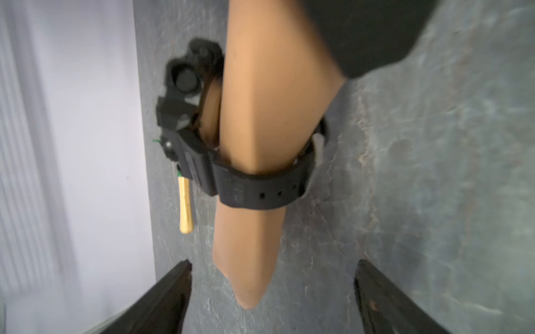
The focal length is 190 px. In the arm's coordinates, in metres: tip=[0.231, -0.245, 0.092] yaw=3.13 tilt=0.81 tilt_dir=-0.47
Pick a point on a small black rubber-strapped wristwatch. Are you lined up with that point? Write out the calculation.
Small black rubber-strapped wristwatch: pixel (246, 187)
Where the gripper would land if it went straight down: (278, 264)
Error right in the image ≈ 0.008 m, ignoring height (the point only appears left of the landing spot because of the viewpoint)
Error up in the image ≈ 0.047 m
Image right, in the arm's axes = (cos(yaw), sin(yaw)) = (cos(3.13), sin(3.13)) = (-1.000, 0.012)
Image up, in the arm's axes = (-sin(yaw), cos(yaw)) = (-0.012, -1.000)
Move = error right × image right + error up × image up = 0.008 × (-1.000, 0.012) + 0.047 × (-0.012, -1.000) = (-0.009, -0.047) m
Goal = tip + move = (0.231, -0.245) + (-0.009, -0.047) = (0.222, -0.292) m
Length of the move = √((-0.009)² + (-0.047)²) = 0.048 m
Lined up (within 0.02 m)? 0.048 ≥ 0.02, so no
